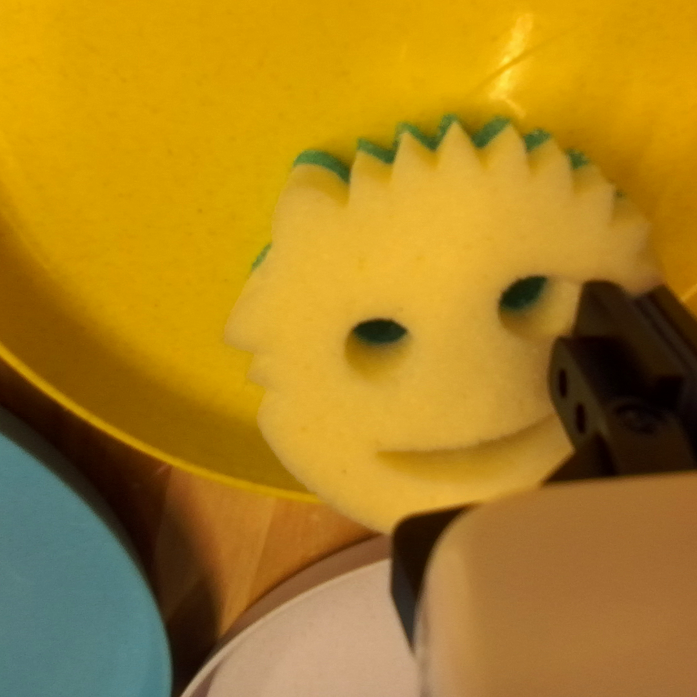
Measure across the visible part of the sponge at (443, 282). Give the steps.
Actual size ≈ 9.7 cm
Endpoints: (325, 499), (523, 137)
Size in the image = √((523 - 325)² + (499 - 137)²) = 413 px
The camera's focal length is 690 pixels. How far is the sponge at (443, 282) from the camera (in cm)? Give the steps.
Distance from the camera = focal length × actual size / size in the image = 690 × 9.7 / 413 = 16.2 cm
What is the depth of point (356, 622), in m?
0.251
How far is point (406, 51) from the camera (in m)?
0.162
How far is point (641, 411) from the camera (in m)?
0.113
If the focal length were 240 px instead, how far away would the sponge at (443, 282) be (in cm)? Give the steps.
Distance from the camera = focal length × actual size / size in the image = 240 × 9.7 / 413 = 5.6 cm
